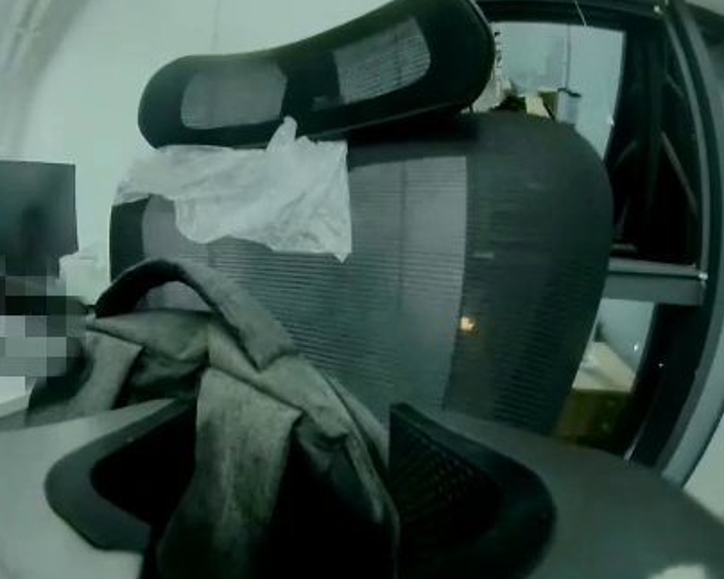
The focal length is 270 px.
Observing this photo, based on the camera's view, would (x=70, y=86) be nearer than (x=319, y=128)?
No

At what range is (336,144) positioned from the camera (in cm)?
23.1

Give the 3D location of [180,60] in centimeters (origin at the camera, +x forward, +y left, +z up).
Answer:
(22.9, 21.6, 30.2)

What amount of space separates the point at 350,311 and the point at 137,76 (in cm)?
116.7

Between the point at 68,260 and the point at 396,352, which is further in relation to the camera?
the point at 68,260

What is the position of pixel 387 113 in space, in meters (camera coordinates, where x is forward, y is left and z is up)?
(0.216, -0.029, 0.152)

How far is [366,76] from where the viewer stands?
0.714 ft

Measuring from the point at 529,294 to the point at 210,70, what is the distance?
406 millimetres

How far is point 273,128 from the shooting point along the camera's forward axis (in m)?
0.24

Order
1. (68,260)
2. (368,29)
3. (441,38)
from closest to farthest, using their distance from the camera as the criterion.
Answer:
(441,38) → (368,29) → (68,260)

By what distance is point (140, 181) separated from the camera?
0.782 ft

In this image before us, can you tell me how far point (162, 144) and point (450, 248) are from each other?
33.2 cm

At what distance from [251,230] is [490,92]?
240mm

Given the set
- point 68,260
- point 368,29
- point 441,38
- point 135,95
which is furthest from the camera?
point 135,95

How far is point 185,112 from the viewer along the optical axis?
0.24m

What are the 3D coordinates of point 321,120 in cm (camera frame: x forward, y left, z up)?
(23.3, 3.2, 16.2)

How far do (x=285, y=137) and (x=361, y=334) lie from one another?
191 millimetres

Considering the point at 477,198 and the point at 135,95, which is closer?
the point at 477,198

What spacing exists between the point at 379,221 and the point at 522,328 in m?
0.14

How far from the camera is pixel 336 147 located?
0.23 metres

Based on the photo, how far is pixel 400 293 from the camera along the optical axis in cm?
22.4

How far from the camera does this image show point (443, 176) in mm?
210

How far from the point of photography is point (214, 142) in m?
0.25
